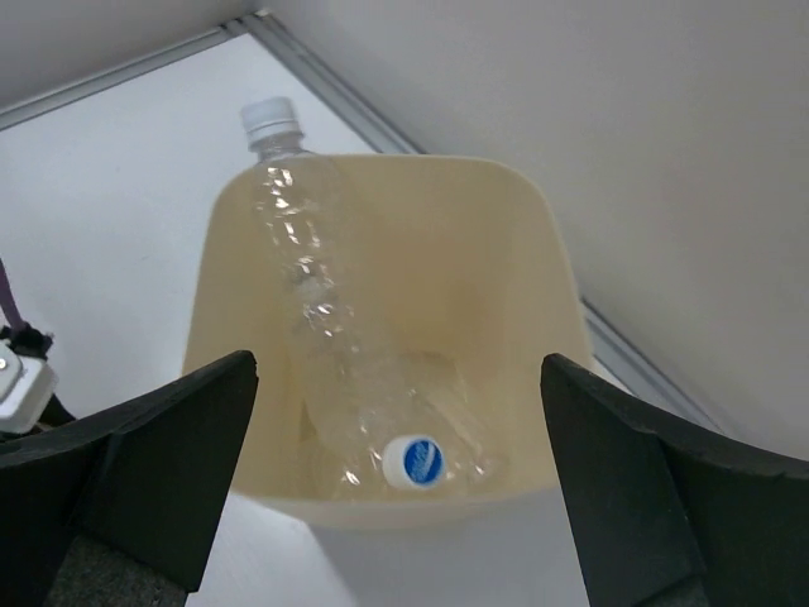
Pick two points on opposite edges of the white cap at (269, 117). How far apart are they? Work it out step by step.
Physical size ≈ 2.2 cm
Opposite edges: (265, 100), (273, 135)
Apparent size = √((273 − 265)² + (135 − 100)²) = 36 px
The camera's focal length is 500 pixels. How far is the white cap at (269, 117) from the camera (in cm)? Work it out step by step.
Distance = focal length × physical size ÷ apparent size = 500 × 2.2 ÷ 36 = 30.6 cm
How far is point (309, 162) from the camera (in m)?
0.306
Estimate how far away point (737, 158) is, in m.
0.354
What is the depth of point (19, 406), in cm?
28.3
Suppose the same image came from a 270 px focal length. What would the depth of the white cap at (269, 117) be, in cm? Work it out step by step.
Distance = focal length × physical size ÷ apparent size = 270 × 2.2 ÷ 36 = 16.5 cm
